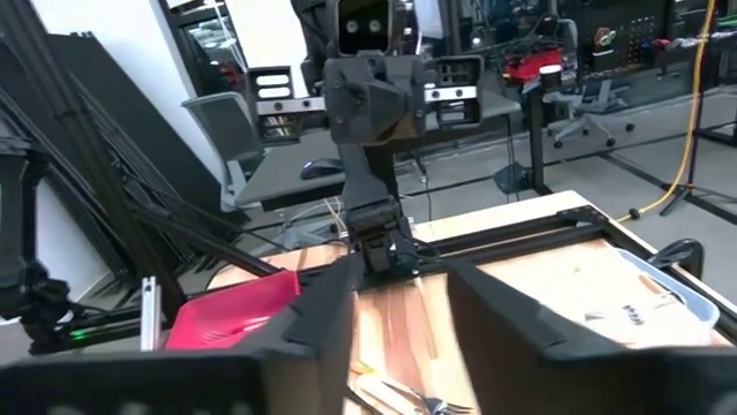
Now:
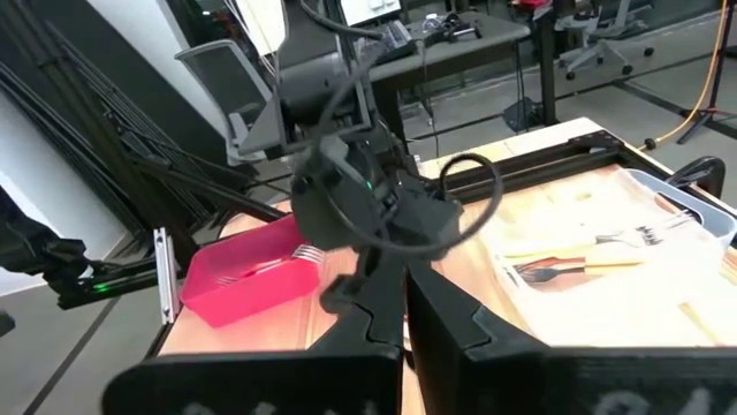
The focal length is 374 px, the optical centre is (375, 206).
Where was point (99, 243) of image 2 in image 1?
[79, 281]
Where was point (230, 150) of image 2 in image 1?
[225, 196]
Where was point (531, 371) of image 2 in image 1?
on the gripper
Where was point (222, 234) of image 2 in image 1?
[212, 285]
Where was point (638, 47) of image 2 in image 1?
[620, 123]
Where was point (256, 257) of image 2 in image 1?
[246, 313]
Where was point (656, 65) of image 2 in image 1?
[637, 140]
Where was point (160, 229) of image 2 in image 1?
[150, 278]
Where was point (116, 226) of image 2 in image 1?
[99, 264]
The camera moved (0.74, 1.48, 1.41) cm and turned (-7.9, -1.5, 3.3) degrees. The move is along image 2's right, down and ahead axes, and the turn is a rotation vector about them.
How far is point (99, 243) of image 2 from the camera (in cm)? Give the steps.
In image 1: (79, 281)
Lens distortion: small
Corrected for the turn = (79, 281) rotated by (7.9, 1.5, -3.3) degrees = (104, 243)
Parallax in x = 104 - 99 = 5 px, too small to triangulate
Depth by eye ≈ 266.5 cm
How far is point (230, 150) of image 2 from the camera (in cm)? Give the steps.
In image 1: (225, 196)
Lens distortion: small
Corrected for the turn = (225, 196) rotated by (7.9, 1.5, -3.3) degrees = (233, 153)
Parallax in x = 233 - 230 = 3 px, too small to triangulate
Depth by eye ≈ 226.8 cm
